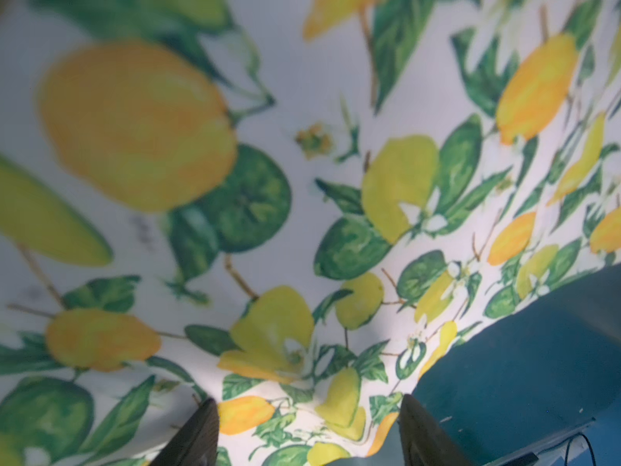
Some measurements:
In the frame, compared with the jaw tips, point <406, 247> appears higher.
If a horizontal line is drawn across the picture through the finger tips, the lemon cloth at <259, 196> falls above it.
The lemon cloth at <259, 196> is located 0.072 meters from the end effector's fingertips.
